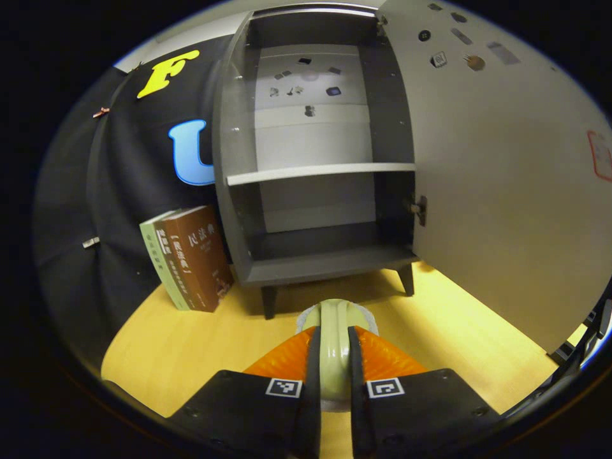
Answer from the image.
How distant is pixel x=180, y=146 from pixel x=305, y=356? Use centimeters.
Roughly 85.0 centimeters in a straight line.
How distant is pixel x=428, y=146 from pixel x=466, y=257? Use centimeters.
Roughly 21.4 centimeters in a straight line.
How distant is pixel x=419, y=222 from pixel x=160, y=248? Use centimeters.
Roughly 57.3 centimeters in a straight line.
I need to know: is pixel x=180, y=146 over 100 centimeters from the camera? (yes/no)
no
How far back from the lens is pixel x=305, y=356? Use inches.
Pixel x=305, y=356 sits about 3.6 inches away.
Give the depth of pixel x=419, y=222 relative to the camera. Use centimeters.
33.3 centimeters or so.
